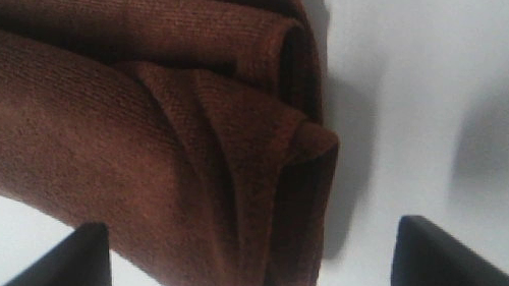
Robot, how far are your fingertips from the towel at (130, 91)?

56 mm

